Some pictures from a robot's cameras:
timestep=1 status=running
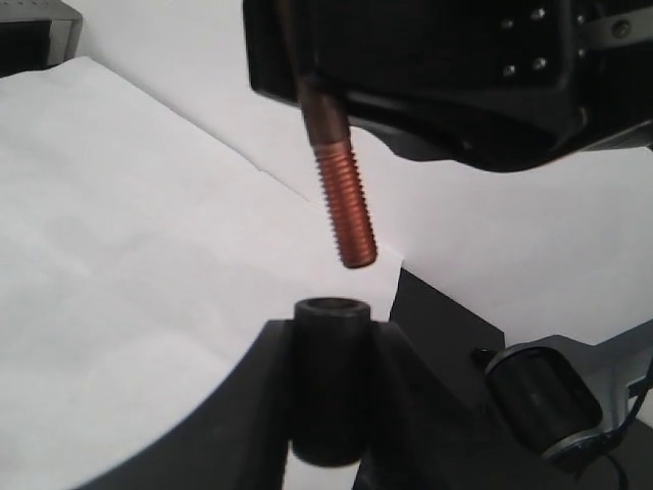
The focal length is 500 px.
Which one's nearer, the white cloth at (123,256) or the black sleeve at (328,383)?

The black sleeve

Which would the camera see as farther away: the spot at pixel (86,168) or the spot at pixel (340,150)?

The spot at pixel (86,168)

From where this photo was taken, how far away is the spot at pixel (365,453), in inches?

About 4.4 inches

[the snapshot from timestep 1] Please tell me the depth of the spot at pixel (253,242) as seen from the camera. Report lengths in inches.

About 23.9 inches

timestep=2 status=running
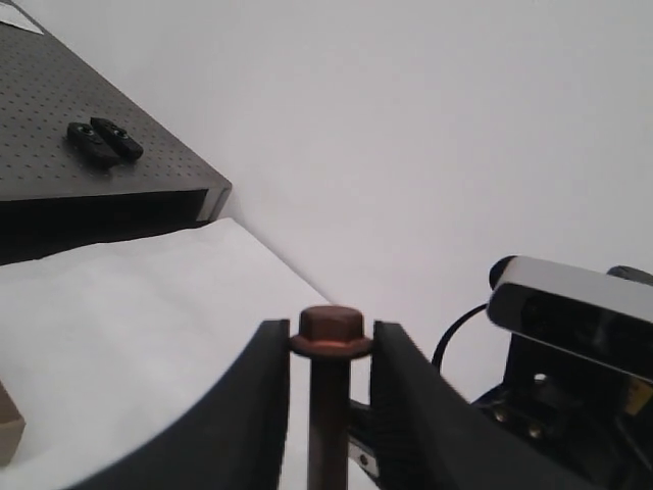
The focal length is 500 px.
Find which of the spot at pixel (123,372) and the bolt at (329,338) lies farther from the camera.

The spot at pixel (123,372)

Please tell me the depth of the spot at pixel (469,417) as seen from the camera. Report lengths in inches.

About 3.1 inches

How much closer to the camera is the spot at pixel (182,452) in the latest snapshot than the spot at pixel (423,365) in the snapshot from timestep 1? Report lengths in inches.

1.1 inches

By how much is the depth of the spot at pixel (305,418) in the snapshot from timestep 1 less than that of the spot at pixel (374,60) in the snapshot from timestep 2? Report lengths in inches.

24.3 inches

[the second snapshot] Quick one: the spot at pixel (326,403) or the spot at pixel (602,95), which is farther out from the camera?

The spot at pixel (602,95)

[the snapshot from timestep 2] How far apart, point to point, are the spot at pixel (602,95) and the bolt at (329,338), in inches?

About 24.3 inches

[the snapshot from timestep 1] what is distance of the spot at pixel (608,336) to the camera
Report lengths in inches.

About 27.1 inches

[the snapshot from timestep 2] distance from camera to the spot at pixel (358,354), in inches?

About 4.5 inches

